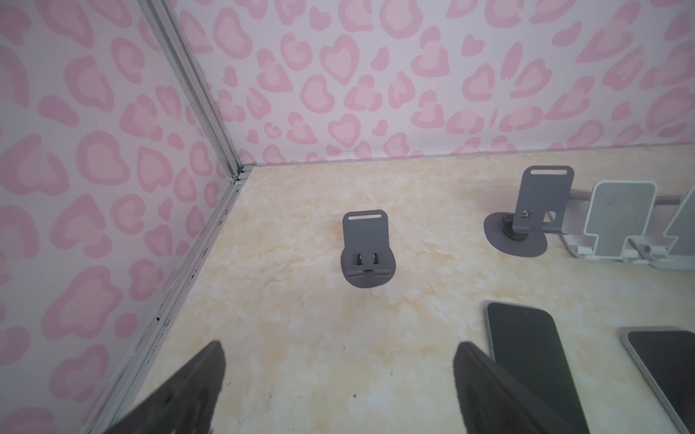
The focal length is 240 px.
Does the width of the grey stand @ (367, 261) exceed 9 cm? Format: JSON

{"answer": false}

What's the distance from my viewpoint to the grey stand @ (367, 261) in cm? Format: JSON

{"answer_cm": 32.4}

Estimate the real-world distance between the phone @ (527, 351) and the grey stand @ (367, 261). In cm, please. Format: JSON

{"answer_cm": 19.8}

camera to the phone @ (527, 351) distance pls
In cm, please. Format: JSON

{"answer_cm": 26.9}

